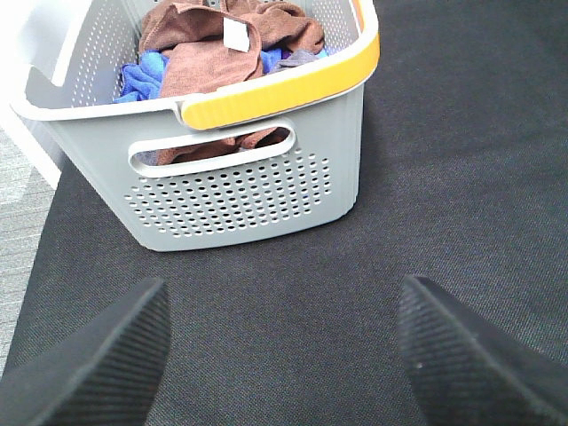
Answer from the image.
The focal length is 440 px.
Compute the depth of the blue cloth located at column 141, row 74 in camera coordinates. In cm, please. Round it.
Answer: 49cm
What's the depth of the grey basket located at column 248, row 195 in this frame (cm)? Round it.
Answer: 37cm
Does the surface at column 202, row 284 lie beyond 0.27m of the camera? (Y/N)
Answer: Y
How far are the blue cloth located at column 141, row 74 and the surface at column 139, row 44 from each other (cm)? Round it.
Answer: 10cm
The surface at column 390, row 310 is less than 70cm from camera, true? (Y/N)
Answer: Y
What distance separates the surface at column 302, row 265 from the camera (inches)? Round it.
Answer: 16in
